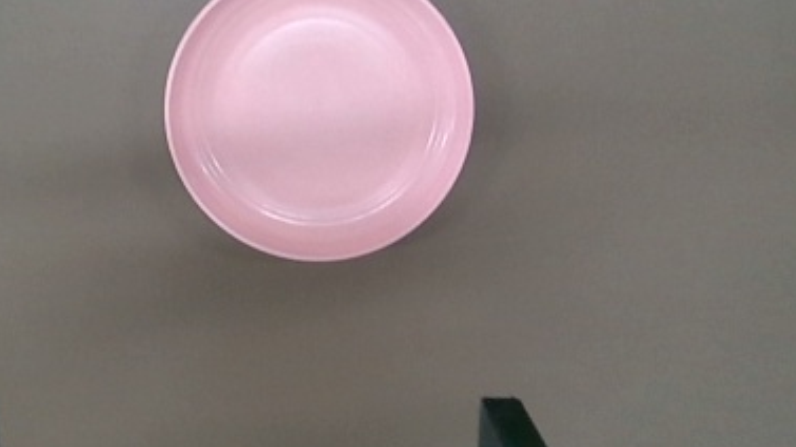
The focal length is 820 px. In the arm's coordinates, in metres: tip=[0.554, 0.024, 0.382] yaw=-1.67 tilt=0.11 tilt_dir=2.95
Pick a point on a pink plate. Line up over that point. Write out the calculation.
Pink plate: at (319, 83)
Where the gripper would land: (282, 87)
Error right in the picture ~ 0.025 m
Error up in the picture ~ 0.002 m
Picture right, in the arm's axes = (cos(yaw), sin(yaw)) = (cos(-1.67), sin(-1.67)) = (-0.099, -0.995)
Picture up, in the arm's axes = (-sin(yaw), cos(yaw)) = (0.995, -0.099)
Move = error right * picture right + error up * picture up = 0.025 * (-0.099, -0.995) + 0.002 * (0.995, -0.099) = (0.000, -0.025) m
Target = tip + move = (0.554, 0.024) + (0.000, -0.025) = (0.554, -0.001) m
Distance to move = sqrt(0.000**2 + (-0.025)**2) = 0.025 m
Lined up to begin with (within 0.02 m)? 0.025 >= 0.02, so no
